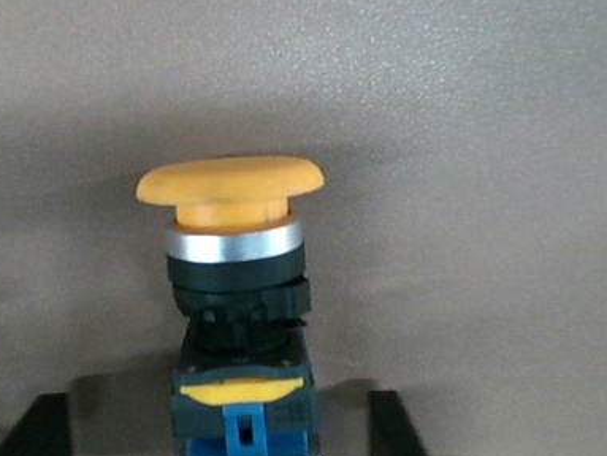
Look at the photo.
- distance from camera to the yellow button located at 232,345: 0.127 m
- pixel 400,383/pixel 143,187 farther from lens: pixel 400,383
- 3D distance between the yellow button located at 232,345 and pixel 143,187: 0.038 m
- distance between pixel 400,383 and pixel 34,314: 0.094 m
